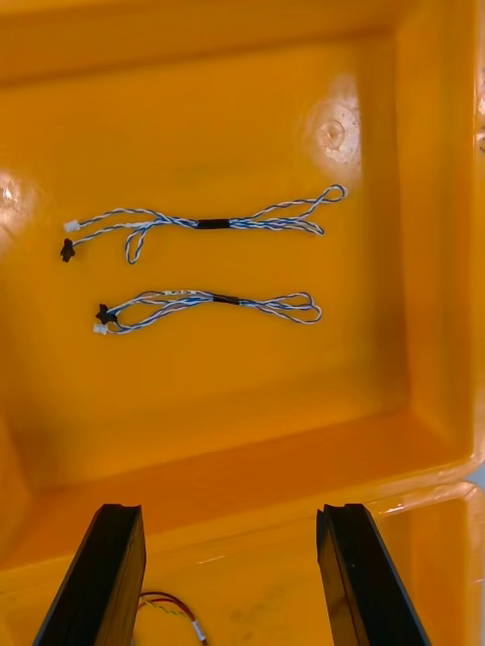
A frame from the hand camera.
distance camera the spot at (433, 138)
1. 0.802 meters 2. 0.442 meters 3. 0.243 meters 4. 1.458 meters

3. 0.243 meters

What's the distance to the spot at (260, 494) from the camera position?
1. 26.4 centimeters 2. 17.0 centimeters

1. 26.4 centimeters

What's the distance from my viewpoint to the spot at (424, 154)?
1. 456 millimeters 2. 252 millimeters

2. 252 millimeters

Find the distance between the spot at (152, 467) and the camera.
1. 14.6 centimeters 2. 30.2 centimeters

2. 30.2 centimeters

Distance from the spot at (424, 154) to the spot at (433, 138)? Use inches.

0.4 inches.

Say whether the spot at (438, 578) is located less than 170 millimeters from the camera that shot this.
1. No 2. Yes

1. No

